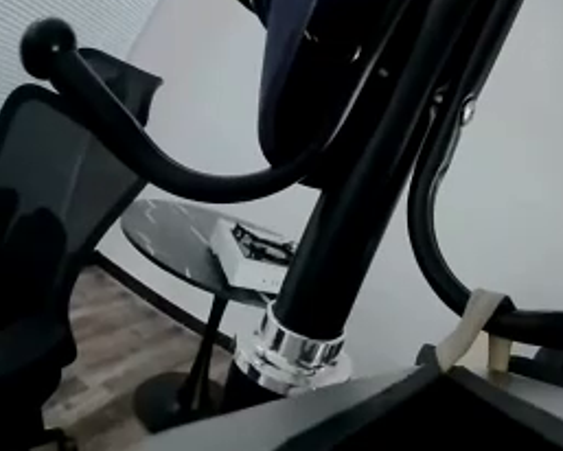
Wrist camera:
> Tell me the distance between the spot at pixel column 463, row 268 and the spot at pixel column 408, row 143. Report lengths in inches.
56
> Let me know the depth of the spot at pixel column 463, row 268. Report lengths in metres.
1.31
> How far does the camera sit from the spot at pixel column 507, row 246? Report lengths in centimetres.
122
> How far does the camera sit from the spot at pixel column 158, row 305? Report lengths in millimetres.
2059
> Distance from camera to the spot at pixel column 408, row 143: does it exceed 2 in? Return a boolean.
True
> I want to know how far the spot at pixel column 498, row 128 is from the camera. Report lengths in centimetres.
123
